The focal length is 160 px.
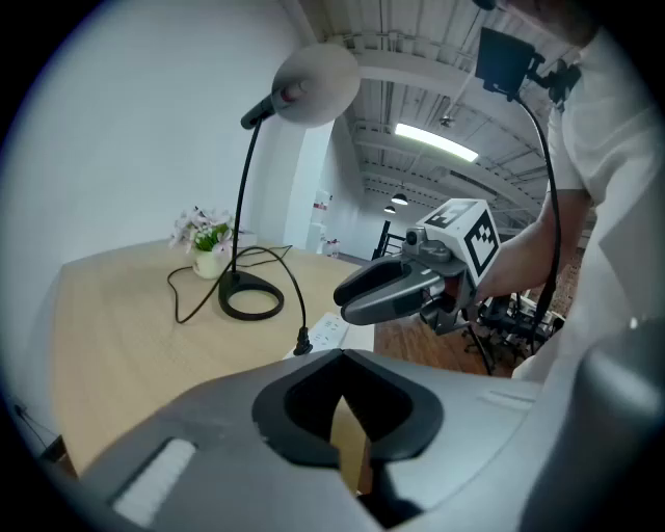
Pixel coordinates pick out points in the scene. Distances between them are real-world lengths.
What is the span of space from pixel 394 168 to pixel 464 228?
4.034m

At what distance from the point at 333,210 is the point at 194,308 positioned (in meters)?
2.692

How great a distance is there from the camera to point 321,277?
0.555 metres

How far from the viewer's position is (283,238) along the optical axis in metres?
1.146

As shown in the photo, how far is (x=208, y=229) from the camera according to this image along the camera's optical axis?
0.302 meters

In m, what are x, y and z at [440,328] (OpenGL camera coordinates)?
(0.136, -0.079, -0.173)

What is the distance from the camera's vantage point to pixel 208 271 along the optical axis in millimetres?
347

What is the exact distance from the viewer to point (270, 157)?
983 mm

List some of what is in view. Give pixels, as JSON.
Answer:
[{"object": "plug", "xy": [302, 343]}]

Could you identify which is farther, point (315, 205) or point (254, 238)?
point (315, 205)

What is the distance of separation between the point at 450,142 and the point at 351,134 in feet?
5.298

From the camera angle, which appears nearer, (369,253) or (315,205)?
(315,205)

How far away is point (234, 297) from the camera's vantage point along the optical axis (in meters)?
0.321

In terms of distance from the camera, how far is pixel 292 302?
0.370 meters

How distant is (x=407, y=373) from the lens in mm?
67

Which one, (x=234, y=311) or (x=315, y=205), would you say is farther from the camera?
(x=315, y=205)

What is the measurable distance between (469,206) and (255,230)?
126.0 cm

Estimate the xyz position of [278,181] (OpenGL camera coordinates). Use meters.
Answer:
(-0.407, 0.636, -1.035)
